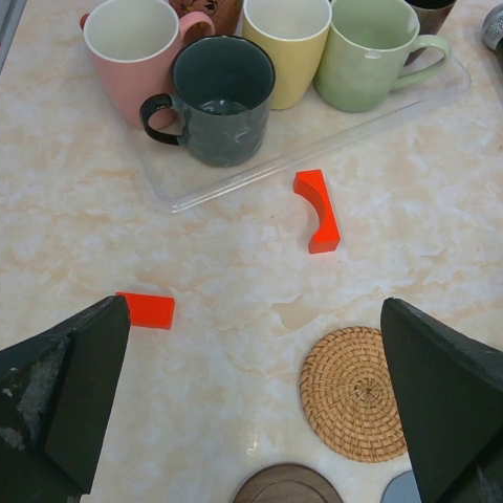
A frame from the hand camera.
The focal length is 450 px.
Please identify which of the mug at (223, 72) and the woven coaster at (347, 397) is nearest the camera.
Looks like the woven coaster.
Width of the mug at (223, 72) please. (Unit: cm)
It measures about 9.0 centimeters.
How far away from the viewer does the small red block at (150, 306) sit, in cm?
It's 38.1 centimeters away.
